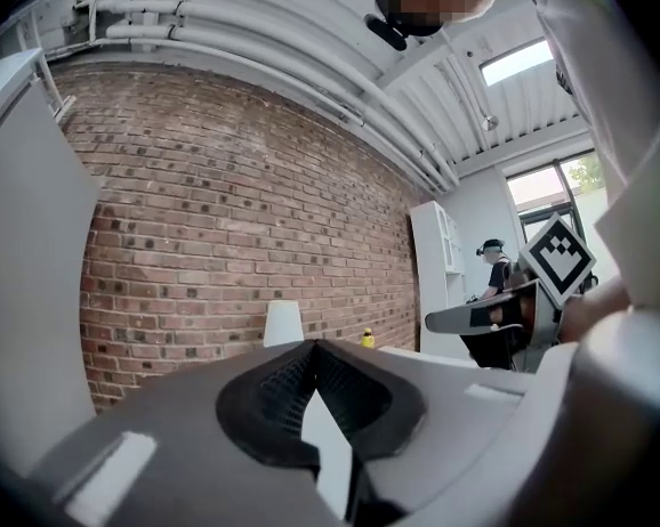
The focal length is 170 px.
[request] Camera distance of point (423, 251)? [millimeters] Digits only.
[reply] 1549
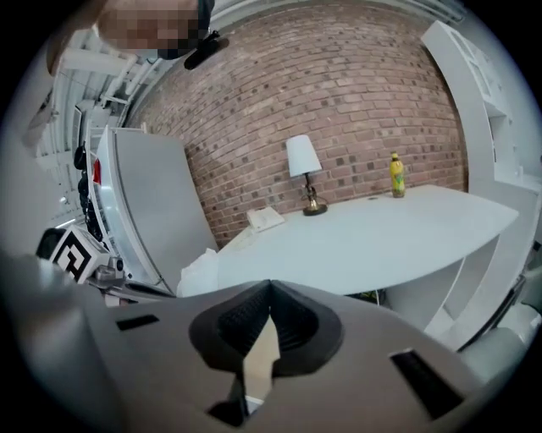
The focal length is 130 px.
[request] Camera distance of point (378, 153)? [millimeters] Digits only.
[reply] 574
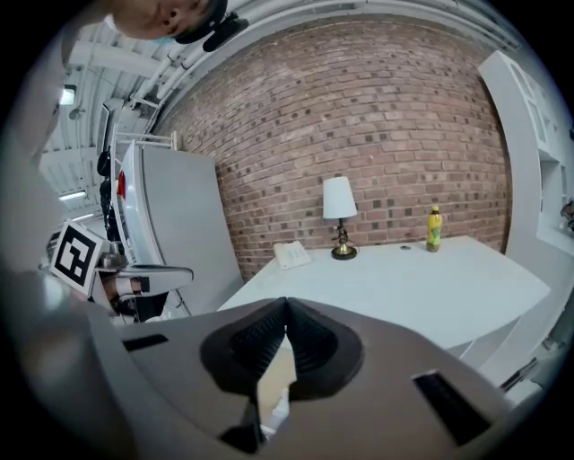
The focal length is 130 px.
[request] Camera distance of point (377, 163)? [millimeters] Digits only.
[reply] 595
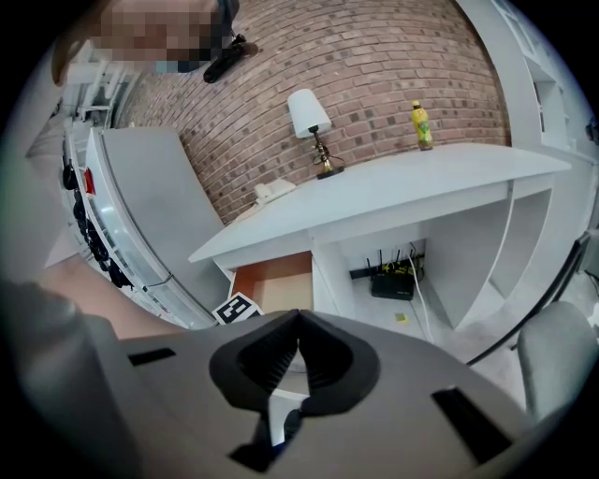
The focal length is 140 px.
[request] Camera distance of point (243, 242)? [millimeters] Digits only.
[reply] 248
